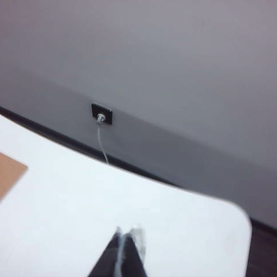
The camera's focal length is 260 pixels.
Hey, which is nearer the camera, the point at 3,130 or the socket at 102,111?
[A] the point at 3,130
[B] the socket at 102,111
[A]
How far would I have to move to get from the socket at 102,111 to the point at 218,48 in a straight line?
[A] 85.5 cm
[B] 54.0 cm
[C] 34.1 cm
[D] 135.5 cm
[B]
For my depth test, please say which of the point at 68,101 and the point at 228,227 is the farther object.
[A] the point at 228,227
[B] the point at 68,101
[B]
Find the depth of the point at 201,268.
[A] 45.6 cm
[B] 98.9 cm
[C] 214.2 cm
[A]
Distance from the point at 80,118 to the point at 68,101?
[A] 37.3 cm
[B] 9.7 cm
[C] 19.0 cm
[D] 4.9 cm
[B]
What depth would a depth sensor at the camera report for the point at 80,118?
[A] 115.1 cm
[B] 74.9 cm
[A]
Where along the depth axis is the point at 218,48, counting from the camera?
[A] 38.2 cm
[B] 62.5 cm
[B]
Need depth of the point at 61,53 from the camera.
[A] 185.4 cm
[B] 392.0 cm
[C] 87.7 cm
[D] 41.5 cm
[C]
